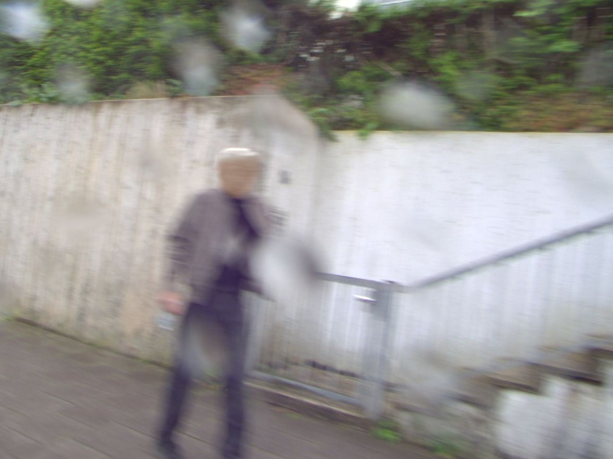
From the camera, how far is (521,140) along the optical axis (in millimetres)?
5237

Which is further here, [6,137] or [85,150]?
[6,137]

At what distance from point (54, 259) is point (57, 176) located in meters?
0.98

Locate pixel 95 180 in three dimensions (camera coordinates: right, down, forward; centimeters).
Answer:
(-243, -55, 572)

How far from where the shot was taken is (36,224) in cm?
606

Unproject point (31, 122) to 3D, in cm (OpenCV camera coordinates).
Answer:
(-357, -134, 634)

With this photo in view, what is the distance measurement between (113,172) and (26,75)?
298 cm

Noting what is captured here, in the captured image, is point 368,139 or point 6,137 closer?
point 368,139

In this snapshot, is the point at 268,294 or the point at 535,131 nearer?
the point at 268,294

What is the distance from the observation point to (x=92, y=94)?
6.11m

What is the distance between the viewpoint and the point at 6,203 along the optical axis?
21.0 feet

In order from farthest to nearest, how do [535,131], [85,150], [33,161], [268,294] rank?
1. [33,161]
2. [85,150]
3. [535,131]
4. [268,294]

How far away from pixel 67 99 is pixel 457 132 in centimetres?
459

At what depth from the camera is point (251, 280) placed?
3035mm

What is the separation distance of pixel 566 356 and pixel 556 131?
210 cm

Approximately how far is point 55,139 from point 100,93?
2.70 ft

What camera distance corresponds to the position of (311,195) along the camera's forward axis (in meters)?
5.90

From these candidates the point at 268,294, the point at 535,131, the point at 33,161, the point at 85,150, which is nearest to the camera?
the point at 268,294

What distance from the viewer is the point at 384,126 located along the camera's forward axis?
607 centimetres

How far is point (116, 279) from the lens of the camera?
5.43m

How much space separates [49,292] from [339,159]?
3749 mm

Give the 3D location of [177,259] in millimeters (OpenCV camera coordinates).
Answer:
(-756, 168, 2942)

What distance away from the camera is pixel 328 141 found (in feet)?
19.7
